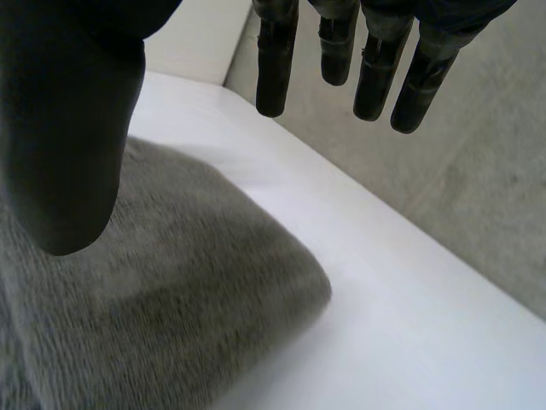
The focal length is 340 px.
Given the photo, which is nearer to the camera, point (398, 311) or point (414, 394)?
point (414, 394)

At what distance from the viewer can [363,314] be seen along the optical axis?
350 mm

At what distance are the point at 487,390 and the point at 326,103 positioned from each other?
0.56m

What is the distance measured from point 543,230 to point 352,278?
1.076ft

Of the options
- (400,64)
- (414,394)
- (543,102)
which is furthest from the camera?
(400,64)

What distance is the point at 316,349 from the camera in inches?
11.39

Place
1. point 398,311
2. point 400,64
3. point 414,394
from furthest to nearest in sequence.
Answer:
point 400,64 > point 398,311 > point 414,394

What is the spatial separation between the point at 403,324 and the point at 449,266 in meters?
0.22

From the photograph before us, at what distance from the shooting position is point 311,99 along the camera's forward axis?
729 mm

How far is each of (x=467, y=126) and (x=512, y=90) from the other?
77mm

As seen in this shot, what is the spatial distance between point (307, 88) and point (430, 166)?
1.014 feet

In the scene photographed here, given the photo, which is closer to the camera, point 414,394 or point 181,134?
point 414,394

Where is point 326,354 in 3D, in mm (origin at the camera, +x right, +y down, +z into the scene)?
(49, 131, 289)

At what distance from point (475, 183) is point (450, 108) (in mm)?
130

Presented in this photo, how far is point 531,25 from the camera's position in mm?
481

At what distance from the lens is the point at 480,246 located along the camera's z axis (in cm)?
55.0

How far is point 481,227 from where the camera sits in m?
0.55

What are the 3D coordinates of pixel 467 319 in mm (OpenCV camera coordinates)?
(250, 148, 423)

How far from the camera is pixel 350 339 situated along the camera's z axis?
314 mm

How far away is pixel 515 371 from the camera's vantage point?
0.38 meters

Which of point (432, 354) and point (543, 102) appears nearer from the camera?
point (432, 354)

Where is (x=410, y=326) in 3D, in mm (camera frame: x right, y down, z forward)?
(153, 136, 364)

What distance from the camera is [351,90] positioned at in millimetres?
668
